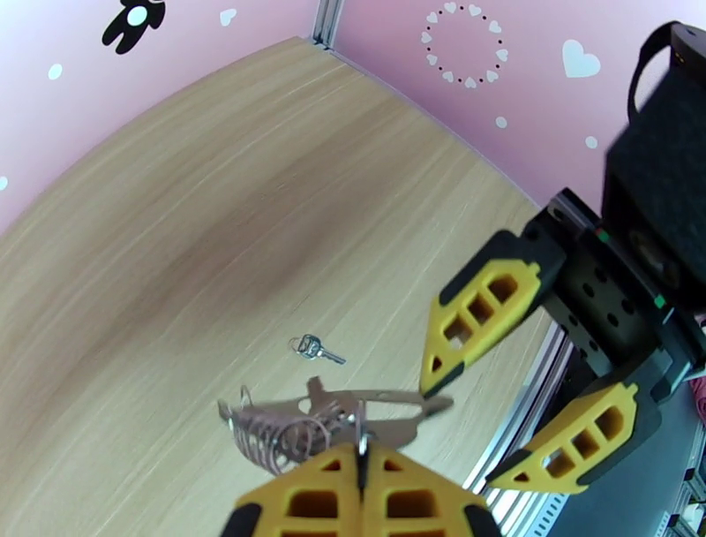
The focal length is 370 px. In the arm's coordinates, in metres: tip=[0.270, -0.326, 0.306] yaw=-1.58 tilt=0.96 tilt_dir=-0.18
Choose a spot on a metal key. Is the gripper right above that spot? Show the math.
Metal key: at (310, 347)
Spot straight below the gripper: (293, 448)
Error right in the image ≈ 0.013 m
Error up in the image ≈ 0.111 m
Image right, in the arm's axes = (cos(yaw), sin(yaw)) = (cos(-1.58), sin(-1.58)) = (-0.009, -1.000)
Image up, in the arm's axes = (-sin(yaw), cos(yaw)) = (1.000, -0.009)
Move = error right * image right + error up * image up = 0.013 * (-0.009, -1.000) + 0.111 * (1.000, -0.009) = (0.111, -0.014) m
New position = tip + move = (0.270, -0.326) + (0.111, -0.014) = (0.381, -0.340) m
Distance to move = sqrt(0.111^2 + (-0.014)^2) = 0.112 m
Lined up (within 0.02 m)? 0.112 >= 0.02, so no
